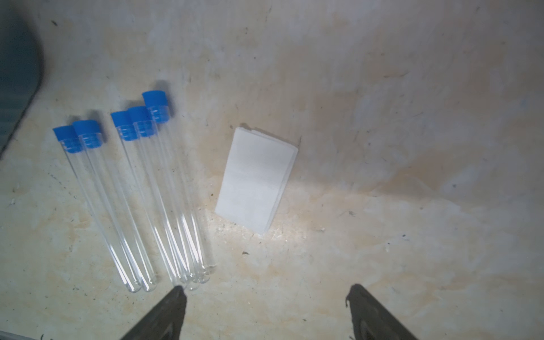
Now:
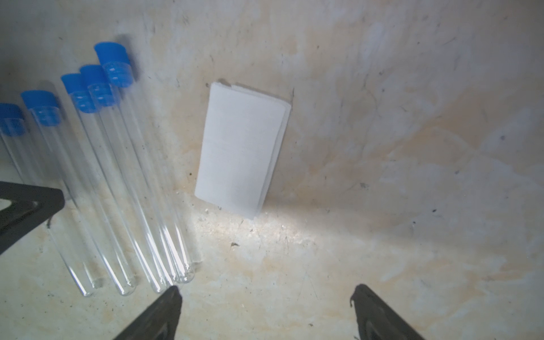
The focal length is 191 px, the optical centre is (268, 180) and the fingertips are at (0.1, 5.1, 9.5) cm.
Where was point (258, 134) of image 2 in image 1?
[270, 169]
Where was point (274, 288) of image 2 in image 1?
[276, 290]
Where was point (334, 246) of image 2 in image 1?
[326, 258]
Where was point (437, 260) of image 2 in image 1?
[404, 273]
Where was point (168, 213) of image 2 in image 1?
[190, 224]
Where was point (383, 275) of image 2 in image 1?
[363, 282]
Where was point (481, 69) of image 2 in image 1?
[440, 136]
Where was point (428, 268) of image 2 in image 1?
[398, 278]
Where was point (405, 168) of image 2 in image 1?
[383, 202]
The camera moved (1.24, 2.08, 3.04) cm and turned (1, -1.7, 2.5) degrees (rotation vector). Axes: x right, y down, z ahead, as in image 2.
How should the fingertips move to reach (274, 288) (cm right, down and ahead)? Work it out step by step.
Same point in image 1: (276, 290)
Lens distortion: small
With the camera's turn undone = (276, 290) rotated by (-1, 1.7, -2.5) degrees = (287, 294)
Disparity in x = 287 - 274 = 13 px
Pixels from centre = 287 - 268 = 19 px
Depth = (focal length * move right - pixels from centre * move ahead) / disparity = (191 * 1.24 - 19 * 3.04) / 13 = (236.84 - 57.76) / 13 = 179.08 / 13 = 13.8 cm
Right of the camera ≈ 0.4 cm
Down from the camera ≈ 7.3 cm
Offset = (right, down, depth) - fingertips = (0.4, 7.3, 13.8) - (0.1, 5.1, 9.5) = (0.3, 2.2, 4.3) cm
If I closed now, would that point be between the fingertips? no
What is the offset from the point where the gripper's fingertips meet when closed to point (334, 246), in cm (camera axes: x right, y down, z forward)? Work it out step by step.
Same point in image 1: (326, 258)
Lens distortion: small, but non-square pixels can throw off triangulation
Depth ≈ 12.9 cm
Right of the camera ≈ 4.5 cm
Down from the camera ≈ 4.1 cm
Offset = (right, down, depth) - fingertips = (4.5, 4.1, 12.9) - (0.1, 5.1, 9.5) = (4.4, -1.0, 3.4) cm
If I closed now, would that point be between the fingertips? no
